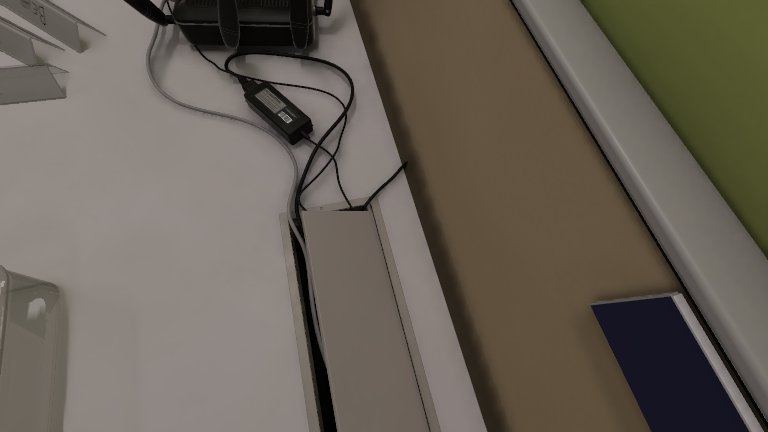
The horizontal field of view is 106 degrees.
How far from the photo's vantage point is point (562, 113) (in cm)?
16.9

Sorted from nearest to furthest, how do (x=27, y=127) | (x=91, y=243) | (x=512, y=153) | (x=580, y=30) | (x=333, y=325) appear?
(x=580, y=30) < (x=512, y=153) < (x=333, y=325) < (x=91, y=243) < (x=27, y=127)

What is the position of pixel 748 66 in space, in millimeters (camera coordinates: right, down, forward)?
(152, -62, 121)

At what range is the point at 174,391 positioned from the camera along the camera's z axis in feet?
1.004

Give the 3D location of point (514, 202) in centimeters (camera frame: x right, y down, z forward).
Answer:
(10.3, -1.1, 23.0)

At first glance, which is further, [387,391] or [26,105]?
[26,105]

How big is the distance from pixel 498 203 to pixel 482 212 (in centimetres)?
3.0

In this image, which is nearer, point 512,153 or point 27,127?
point 512,153

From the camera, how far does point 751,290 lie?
0.388ft

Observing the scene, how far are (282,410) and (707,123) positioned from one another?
40.1 cm

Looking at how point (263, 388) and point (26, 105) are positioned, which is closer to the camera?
point (263, 388)

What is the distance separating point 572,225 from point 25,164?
0.626 metres

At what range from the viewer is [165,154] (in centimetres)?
40.6

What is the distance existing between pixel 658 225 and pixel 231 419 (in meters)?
0.390

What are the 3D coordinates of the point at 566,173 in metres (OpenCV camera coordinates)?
(0.110, -0.026, 0.175)

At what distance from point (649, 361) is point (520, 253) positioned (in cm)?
10.3

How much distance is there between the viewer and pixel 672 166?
13.9 cm

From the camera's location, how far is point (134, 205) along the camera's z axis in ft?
1.230

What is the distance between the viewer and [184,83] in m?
0.453

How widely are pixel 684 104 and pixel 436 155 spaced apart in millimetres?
234

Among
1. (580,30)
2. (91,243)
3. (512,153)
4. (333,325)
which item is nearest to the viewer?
(580,30)

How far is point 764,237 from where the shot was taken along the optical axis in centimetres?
12.6

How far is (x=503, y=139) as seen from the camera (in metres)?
0.227
